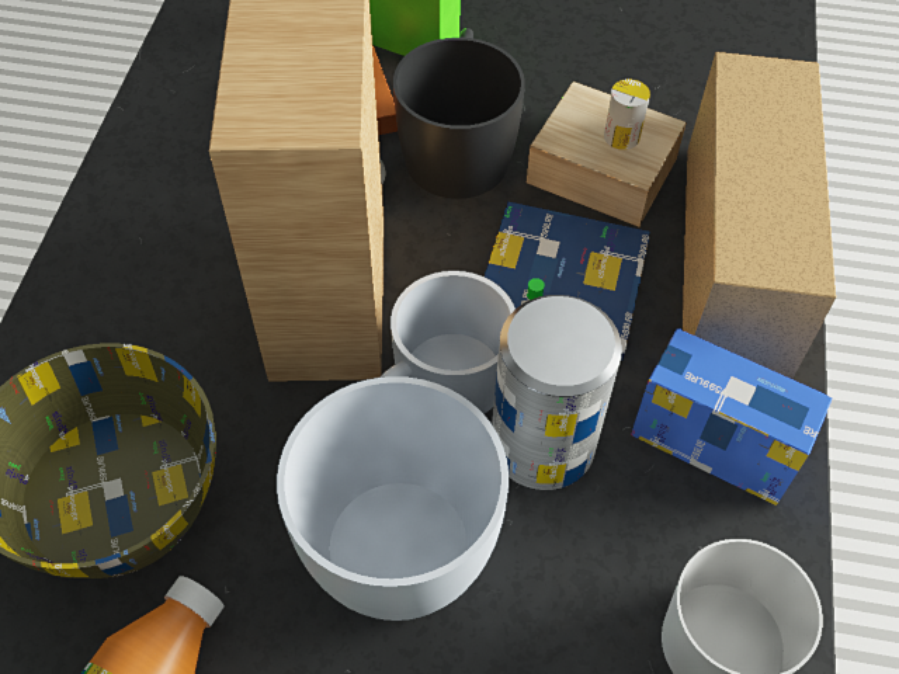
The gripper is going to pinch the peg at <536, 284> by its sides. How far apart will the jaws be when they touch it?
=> 0.011 m
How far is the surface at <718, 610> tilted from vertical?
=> 90 degrees
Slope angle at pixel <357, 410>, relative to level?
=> 88 degrees
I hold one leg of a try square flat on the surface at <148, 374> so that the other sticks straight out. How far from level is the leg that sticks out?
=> 14 degrees
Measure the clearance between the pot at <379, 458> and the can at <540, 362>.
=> 0.020 m
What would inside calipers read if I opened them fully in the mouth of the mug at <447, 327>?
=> 0.071 m
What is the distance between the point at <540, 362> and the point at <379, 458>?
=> 0.132 m
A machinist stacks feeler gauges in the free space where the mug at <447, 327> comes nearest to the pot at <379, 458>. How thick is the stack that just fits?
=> 0.020 m
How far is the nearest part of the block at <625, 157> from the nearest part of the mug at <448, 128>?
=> 0.012 m
